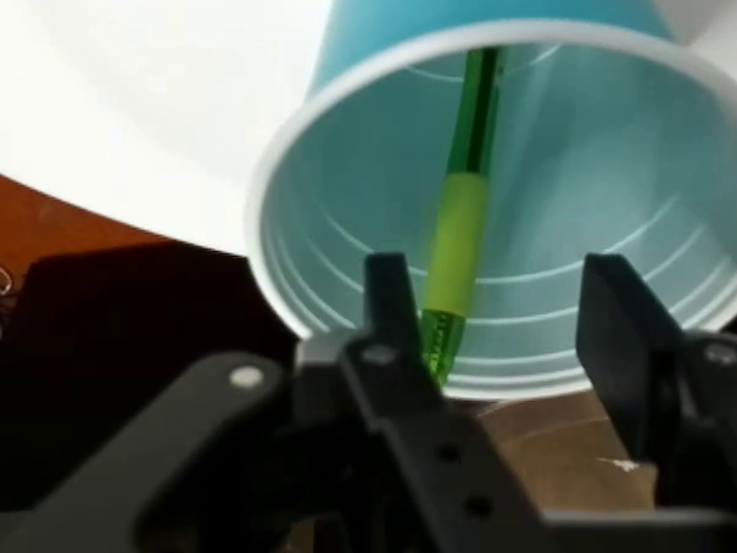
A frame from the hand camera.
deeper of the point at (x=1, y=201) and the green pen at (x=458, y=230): The point at (x=1, y=201).
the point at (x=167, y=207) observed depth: 32.2 centimeters.
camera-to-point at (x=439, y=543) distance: 8.4 centimeters.
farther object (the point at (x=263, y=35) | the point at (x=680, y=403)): The point at (x=263, y=35).
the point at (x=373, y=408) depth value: 11.2 centimeters.
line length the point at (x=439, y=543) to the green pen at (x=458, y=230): 12.4 centimeters.
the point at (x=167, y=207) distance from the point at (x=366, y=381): 21.8 centimeters.
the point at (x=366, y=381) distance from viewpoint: 12.0 centimeters.
